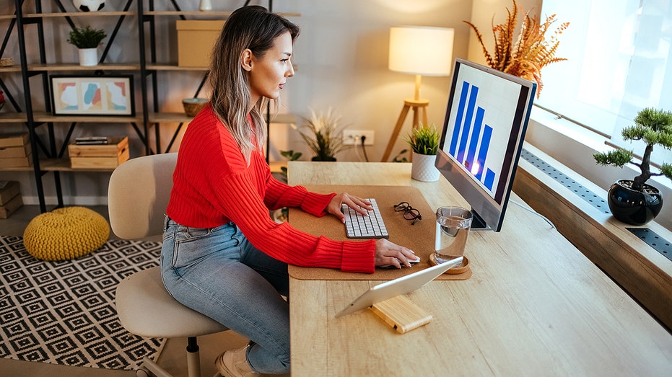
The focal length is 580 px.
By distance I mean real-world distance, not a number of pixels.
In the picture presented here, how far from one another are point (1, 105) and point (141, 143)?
79 centimetres

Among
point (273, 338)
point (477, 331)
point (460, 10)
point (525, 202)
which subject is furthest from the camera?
point (460, 10)

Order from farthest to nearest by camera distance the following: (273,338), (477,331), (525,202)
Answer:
(525,202) → (273,338) → (477,331)

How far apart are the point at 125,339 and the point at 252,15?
4.64ft

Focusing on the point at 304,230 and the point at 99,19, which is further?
the point at 99,19

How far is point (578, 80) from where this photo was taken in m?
2.45

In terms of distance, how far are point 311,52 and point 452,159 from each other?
190 centimetres

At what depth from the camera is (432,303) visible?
117 centimetres

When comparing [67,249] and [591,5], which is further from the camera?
[67,249]

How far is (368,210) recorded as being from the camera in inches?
64.8

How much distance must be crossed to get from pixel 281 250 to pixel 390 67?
2.09 m

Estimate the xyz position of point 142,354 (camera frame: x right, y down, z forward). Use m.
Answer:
(-0.72, 0.62, 2.16)

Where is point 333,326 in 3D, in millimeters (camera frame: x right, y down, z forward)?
(-4, 257, 1079)

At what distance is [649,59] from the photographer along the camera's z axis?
1.78m

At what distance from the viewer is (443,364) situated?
979mm

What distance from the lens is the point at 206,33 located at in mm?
3150

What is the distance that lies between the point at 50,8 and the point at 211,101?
2.37 metres

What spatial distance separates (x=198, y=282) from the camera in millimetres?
1478

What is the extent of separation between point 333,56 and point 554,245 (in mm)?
2262

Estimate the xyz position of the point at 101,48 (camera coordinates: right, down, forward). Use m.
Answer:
(-1.37, -0.82, 3.38)

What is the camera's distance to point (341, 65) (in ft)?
11.4

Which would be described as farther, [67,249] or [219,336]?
[67,249]

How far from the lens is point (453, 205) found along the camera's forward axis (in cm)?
175
